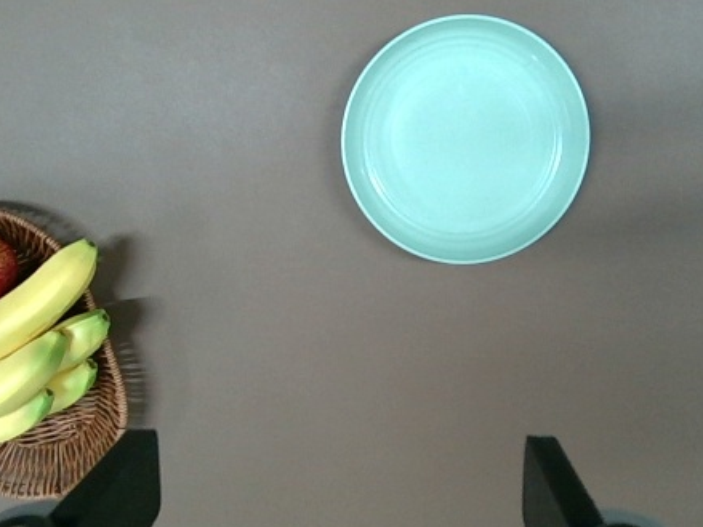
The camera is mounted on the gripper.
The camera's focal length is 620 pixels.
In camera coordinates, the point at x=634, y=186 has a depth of 0.512 metres.
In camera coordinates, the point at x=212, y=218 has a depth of 0.551 metres.
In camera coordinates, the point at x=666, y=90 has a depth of 0.491 metres.
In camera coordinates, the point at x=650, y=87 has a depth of 0.491 metres.
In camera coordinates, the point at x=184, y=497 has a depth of 0.624 metres.
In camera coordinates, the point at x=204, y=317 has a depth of 0.575 metres.
